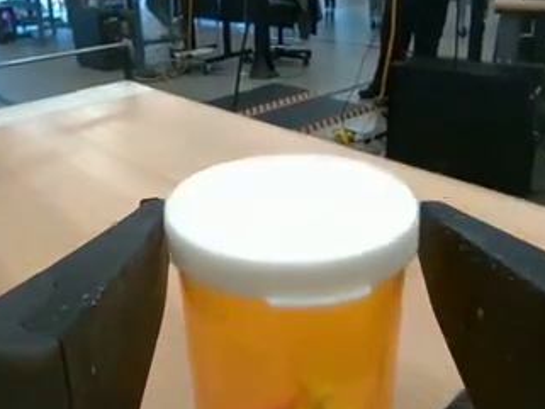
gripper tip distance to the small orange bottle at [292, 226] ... 1.9 centimetres
